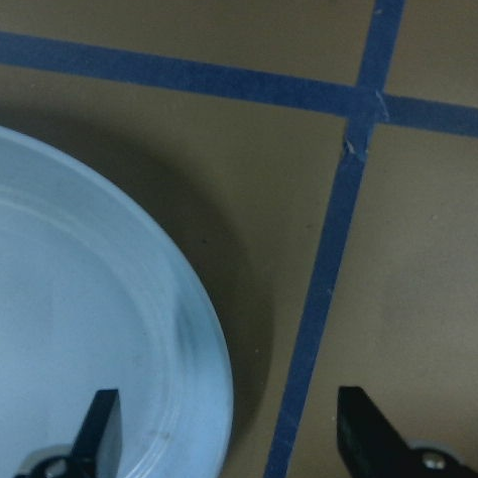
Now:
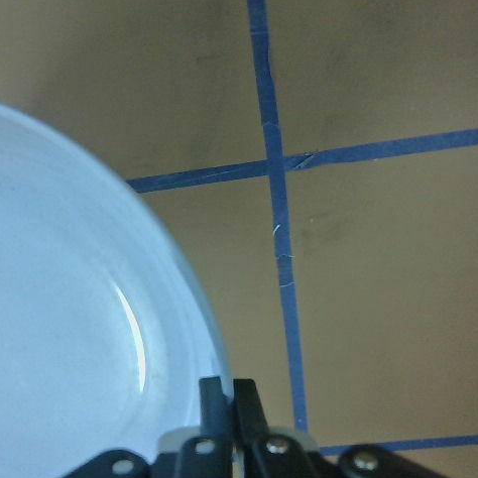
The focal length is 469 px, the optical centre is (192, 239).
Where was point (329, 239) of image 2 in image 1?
out of view
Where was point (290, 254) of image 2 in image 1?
out of view
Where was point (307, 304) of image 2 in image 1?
out of view
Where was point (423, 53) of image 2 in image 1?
out of view
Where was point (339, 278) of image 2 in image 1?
out of view
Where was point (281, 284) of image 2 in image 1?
out of view
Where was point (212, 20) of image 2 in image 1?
out of view
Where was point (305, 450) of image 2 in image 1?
on the gripper
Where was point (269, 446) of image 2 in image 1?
on the gripper
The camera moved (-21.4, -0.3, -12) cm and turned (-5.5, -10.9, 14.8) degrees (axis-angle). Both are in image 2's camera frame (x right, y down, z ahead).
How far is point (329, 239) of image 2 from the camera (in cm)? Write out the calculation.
In image 1: out of view, so can't triangulate
Depth: about 30.7 cm
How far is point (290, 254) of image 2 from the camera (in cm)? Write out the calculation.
In image 1: out of view, so can't triangulate
Depth: about 31.3 cm
